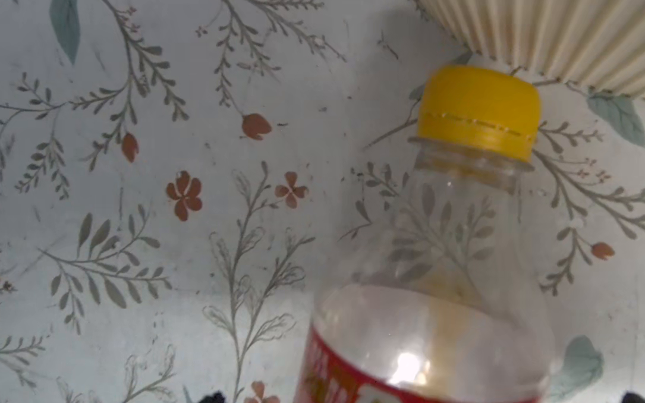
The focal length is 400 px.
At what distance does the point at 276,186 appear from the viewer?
15.6 centimetres

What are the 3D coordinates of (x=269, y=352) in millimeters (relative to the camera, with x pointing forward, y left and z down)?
(160, 17, 53)

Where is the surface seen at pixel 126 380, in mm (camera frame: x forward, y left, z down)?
(189, 76, 68)

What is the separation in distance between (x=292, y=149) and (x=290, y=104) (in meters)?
0.015

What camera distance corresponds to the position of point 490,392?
0.243 feet

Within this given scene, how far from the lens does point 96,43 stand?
0.619ft

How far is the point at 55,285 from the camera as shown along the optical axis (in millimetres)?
203

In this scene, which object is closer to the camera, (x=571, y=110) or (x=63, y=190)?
(x=571, y=110)

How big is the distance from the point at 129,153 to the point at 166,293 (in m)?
0.054

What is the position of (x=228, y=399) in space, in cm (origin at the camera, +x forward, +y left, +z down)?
(16.9, 3.3, 7.1)

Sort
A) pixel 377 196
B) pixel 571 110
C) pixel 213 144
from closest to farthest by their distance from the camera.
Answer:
pixel 571 110 → pixel 377 196 → pixel 213 144

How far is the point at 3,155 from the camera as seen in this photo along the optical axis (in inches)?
8.36

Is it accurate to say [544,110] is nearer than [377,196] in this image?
Yes

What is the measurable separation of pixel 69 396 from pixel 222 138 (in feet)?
0.411

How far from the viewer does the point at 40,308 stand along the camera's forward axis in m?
0.207

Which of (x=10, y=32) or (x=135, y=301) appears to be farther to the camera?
(x=10, y=32)

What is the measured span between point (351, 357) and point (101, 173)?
148mm

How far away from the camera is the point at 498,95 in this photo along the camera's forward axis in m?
0.083

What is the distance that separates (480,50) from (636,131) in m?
0.053

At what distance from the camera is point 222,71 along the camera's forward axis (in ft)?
0.537

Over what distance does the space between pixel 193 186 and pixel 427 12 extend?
0.352 ft

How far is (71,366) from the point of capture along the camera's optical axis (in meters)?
0.201

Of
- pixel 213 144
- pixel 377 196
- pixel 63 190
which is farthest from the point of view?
pixel 63 190
